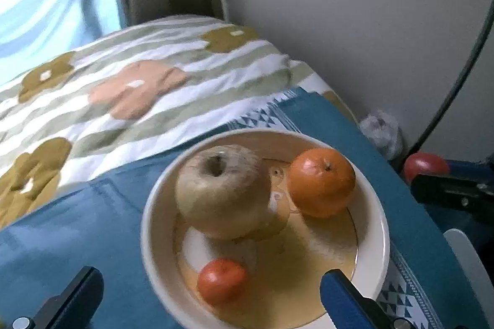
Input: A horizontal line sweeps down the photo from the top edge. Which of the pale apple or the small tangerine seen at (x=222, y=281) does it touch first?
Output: the pale apple
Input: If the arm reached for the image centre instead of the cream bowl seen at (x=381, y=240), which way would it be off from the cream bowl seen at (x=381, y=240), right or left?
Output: left
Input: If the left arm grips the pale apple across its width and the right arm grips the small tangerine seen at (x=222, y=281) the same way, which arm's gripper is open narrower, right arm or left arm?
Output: right arm
